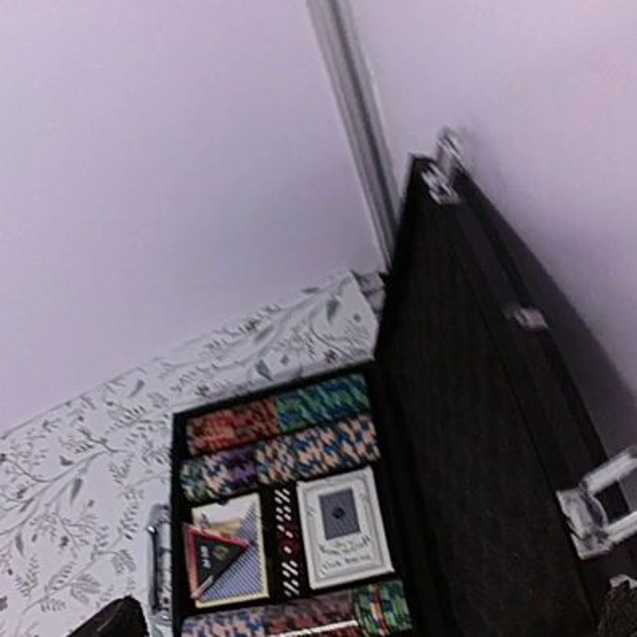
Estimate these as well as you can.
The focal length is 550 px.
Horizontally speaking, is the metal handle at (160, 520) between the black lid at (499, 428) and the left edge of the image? yes
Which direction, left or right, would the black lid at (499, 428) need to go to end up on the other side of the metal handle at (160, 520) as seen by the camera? left
